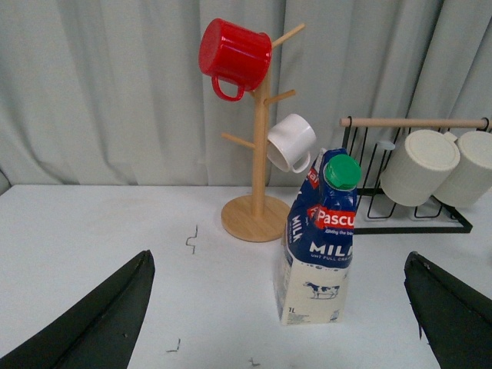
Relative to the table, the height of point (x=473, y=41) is 0.28 metres.
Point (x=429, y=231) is 0.00 metres above the table.
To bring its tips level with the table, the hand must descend 0.26 metres.
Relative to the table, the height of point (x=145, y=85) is 0.21 metres.
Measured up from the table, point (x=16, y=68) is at 0.23 metres.
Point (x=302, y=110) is 0.17 metres above the table.
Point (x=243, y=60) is 0.27 metres above the table.
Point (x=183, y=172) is 0.04 metres above the table.
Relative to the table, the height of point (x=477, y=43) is 0.28 metres.
